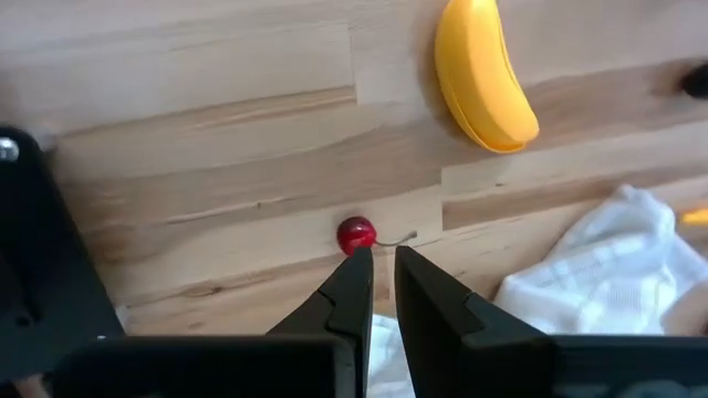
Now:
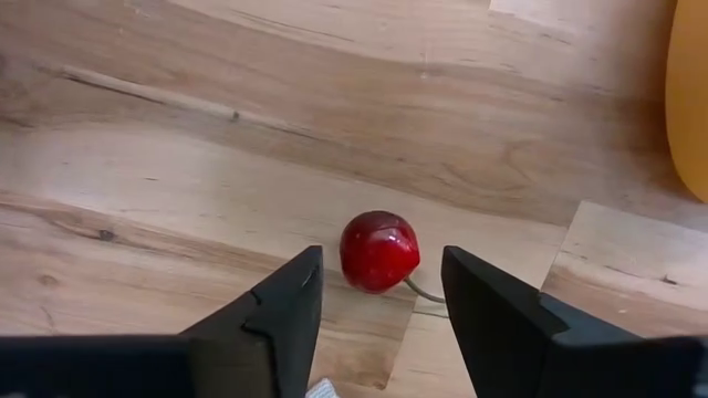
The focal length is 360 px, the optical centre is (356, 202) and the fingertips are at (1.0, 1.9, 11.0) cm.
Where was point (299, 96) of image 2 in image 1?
[285, 182]
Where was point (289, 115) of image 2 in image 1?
[284, 192]
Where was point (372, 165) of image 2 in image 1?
[336, 197]
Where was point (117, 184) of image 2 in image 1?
[214, 262]
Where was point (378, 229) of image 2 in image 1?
[352, 227]
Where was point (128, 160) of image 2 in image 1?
[215, 248]
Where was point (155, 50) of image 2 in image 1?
[206, 191]
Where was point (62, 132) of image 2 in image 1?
[176, 249]
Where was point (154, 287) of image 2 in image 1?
[250, 304]
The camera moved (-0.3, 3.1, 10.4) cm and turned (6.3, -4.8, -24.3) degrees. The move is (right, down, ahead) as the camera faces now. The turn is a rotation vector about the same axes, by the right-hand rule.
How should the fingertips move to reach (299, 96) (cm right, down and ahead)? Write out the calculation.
Same point in image 1: (285, 182)
Lens distortion: small
Corrected for the turn = (285, 182) rotated by (-6.3, 4.8, 24.3) degrees = (321, 200)
Shift in y = 200 − 96 = 104 px
Pixels from centre = 200 − 202 = -2 px
Depth = (focal length × move down − pixels from centre × move ahead) ÷ shift = (360 × 3.1 − (-2) × 10.4) ÷ 104 = (1116 − (-20.8)) ÷ 104 = 1136.8 ÷ 104 = 10.9 cm
Right of the camera = (x − centre x) × depth ÷ focal length = (299 − 356) × 10.9 ÷ 360 = -1.7 cm
Down from the camera = (y − centre y) × depth ÷ focal length = (96 − 202) × 10.9 ÷ 360 = -3.2 cm
Offset = (right, down, depth) − fingertips = (-1.7, -3.2, 10.9) − (1.0, 1.9, 11.0) = (-2.7, -5.1, -0.1) cm
Would the fingertips close on that exact spot? no
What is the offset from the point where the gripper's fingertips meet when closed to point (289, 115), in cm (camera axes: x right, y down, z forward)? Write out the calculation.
Same point in image 1: (284, 192)
Lens distortion: small
Corrected for the turn = (284, 192) rotated by (-6.3, 4.8, 24.3) degrees = (316, 208)
Shift in y = 208 − 115 = 93 px
Pixels from centre = 208 − 202 = 6 px
Depth = (focal length × move down − pixels from centre × move ahead) ÷ shift = (360 × 3.1 − 6 × 10.4) ÷ 93 = (1116 − 62.4) ÷ 93 = 1053.6 ÷ 93 = 11.3 cm
Right of the camera = (x − centre x) × depth ÷ focal length = (289 − 356) × 11.3 ÷ 360 = -2.1 cm
Down from the camera = (y − centre y) × depth ÷ focal length = (115 − 202) × 11.3 ÷ 360 = -2.7 cm
Offset = (right, down, depth) − fingertips = (-2.1, -2.7, 11.3) − (1.0, 1.9, 11.0) = (-3.1, -4.6, 0.3) cm
Would the fingertips close on that exact spot? no
